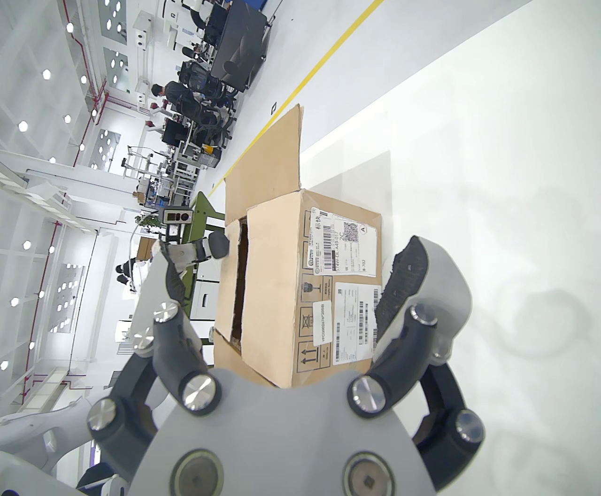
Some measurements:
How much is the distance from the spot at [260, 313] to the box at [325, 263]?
10.8 cm
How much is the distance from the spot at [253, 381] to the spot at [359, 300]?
18.3 cm
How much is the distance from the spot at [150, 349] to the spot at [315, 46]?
266.3 cm
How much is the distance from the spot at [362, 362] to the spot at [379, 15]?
201.0 cm
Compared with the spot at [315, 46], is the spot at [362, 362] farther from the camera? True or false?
false
